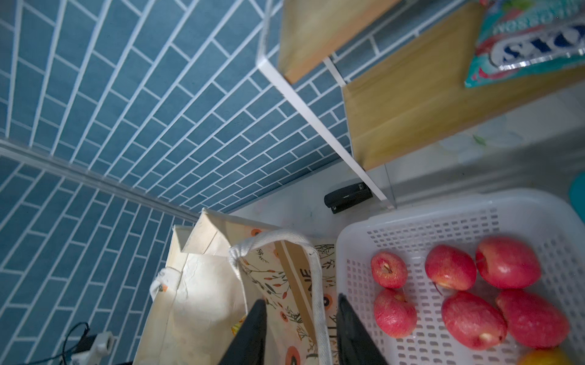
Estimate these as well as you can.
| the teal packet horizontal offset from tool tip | 245 mm to the right |
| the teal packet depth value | 214 mm |
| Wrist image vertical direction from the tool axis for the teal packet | up |
